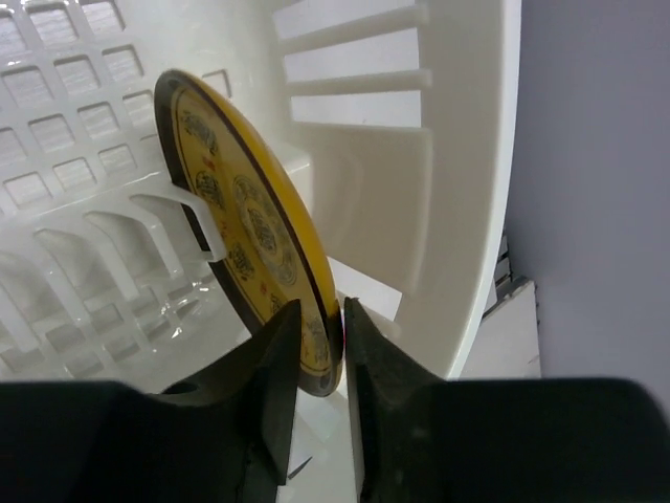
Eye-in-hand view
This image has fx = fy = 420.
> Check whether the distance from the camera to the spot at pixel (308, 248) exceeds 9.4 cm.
yes
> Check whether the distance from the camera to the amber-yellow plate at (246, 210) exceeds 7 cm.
yes
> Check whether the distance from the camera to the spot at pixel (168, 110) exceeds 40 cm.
no
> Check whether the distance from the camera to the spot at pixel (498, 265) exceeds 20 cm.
yes
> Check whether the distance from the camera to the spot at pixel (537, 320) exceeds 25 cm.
yes
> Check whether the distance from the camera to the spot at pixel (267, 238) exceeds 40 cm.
no
